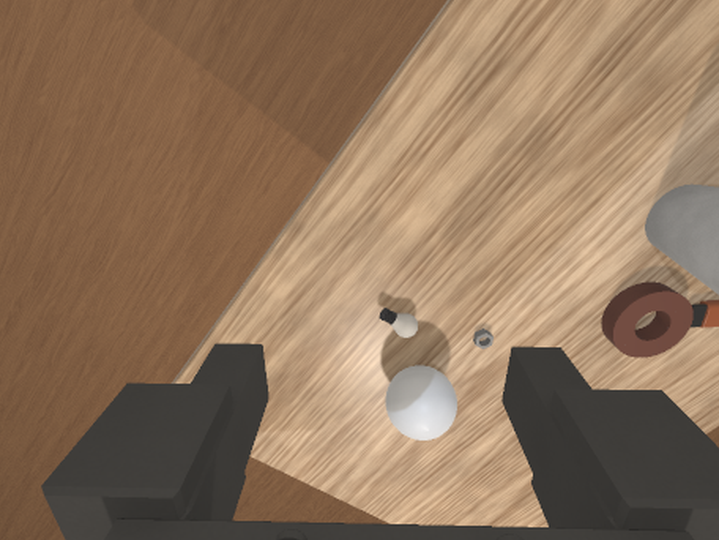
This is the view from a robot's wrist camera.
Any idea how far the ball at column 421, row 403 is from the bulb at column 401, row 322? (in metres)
approximately 0.071m
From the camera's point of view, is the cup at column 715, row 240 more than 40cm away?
no
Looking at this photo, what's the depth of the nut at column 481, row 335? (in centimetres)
approximately 37.4cm
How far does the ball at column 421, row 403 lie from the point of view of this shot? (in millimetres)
approximately 342mm
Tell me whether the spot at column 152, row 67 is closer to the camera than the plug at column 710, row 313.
no
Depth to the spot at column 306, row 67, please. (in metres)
approximately 0.912m
